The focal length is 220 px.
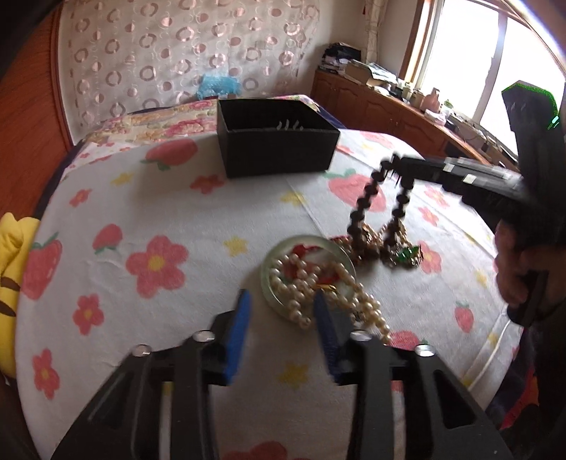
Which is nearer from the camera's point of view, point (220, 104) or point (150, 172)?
point (150, 172)

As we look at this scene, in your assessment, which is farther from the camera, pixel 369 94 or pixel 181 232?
pixel 369 94

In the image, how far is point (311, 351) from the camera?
0.421 feet

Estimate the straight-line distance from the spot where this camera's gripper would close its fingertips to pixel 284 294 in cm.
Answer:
1.4

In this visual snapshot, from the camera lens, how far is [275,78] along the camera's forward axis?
5.432 feet

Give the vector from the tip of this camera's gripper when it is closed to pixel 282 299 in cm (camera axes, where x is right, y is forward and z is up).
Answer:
(0.0, 1.4, -0.5)

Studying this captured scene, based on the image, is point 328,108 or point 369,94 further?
point 328,108

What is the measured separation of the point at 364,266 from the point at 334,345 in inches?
4.68

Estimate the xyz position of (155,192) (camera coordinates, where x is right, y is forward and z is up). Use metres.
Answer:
(-0.135, 0.199, 0.051)

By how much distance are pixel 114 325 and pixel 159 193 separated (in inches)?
5.56

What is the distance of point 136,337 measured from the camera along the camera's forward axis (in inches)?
4.41

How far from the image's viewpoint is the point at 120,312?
11.9cm

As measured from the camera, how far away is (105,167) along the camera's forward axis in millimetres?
219

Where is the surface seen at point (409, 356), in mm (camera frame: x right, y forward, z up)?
(50, 66, -45)

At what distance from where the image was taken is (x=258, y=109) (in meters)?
0.28

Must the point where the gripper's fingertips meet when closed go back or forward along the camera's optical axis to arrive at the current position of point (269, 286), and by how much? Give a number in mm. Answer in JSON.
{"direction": "forward", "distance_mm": 20}

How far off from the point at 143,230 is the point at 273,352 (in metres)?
0.15

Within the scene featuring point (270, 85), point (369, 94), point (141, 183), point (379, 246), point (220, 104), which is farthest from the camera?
point (270, 85)

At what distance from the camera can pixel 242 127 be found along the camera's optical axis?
288 mm

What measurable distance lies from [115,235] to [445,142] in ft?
4.85

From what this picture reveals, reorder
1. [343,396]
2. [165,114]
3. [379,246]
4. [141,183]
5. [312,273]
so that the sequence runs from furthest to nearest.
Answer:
1. [165,114]
2. [141,183]
3. [379,246]
4. [312,273]
5. [343,396]

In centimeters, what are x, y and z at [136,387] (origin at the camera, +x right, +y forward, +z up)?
(-4.6, 4.5, -4.6)

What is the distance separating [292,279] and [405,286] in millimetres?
105

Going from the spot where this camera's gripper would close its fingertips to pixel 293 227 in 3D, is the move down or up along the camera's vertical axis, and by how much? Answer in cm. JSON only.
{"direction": "up", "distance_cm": 4.6}

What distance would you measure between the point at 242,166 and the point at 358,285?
0.532ft

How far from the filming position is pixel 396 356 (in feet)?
0.23

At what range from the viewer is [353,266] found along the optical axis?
0.17 meters
